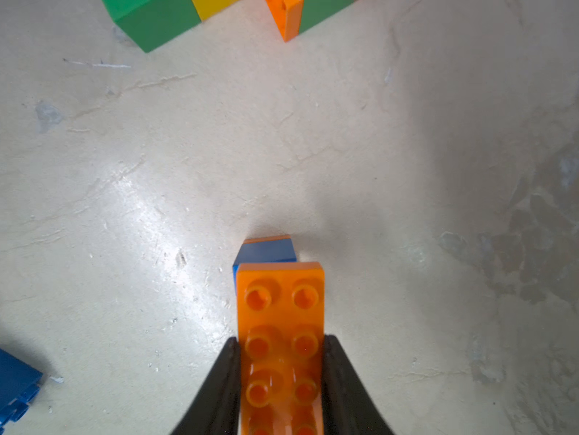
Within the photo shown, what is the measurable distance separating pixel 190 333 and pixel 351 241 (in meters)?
0.129

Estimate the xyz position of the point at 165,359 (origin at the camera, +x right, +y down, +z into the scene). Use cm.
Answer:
(-8.9, 9.4, 17.2)

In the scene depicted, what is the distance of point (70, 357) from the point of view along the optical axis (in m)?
0.167

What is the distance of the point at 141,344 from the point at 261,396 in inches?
4.91

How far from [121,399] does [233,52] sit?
237 millimetres

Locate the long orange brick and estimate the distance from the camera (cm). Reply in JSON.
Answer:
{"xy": [280, 297], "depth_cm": 9.5}

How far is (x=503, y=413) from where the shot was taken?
0.199m

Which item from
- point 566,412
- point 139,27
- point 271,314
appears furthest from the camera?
point 566,412

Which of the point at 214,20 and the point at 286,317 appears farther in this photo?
the point at 214,20

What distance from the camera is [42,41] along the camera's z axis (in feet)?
0.461

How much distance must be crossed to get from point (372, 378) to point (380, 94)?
189 millimetres

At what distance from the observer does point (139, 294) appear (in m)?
0.164

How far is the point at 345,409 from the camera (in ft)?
0.213

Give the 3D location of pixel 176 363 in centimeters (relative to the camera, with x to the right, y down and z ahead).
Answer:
(-8.1, 9.7, 17.3)

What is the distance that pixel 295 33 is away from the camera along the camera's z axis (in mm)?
147

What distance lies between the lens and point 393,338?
0.183 m

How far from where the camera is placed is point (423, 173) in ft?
0.554

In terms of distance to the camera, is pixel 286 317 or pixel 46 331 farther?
pixel 46 331
